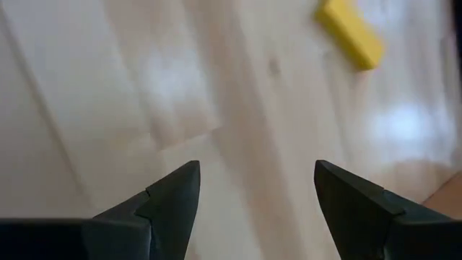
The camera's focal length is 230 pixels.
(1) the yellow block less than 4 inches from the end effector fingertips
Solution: No.
